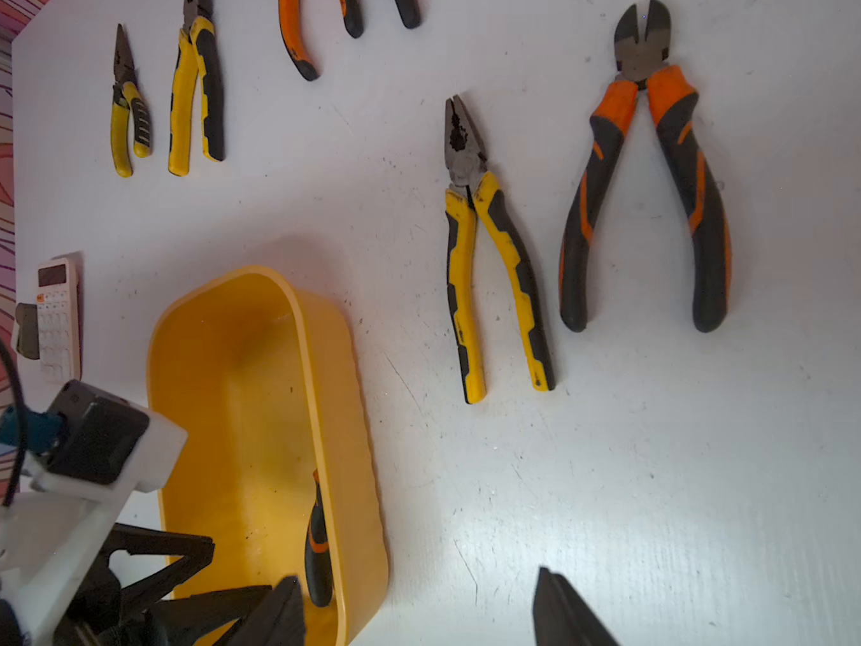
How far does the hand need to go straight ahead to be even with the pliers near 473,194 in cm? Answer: Looks like 20.8 centimetres.
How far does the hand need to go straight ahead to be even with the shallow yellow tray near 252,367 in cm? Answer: Looks like 25.7 centimetres.
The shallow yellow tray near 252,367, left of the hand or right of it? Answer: Going by the photo, left.
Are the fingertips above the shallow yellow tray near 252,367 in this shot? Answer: No.
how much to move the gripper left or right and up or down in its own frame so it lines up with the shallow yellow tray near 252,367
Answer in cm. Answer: You'd move 15.2 centimetres to the left and 8.3 centimetres down.
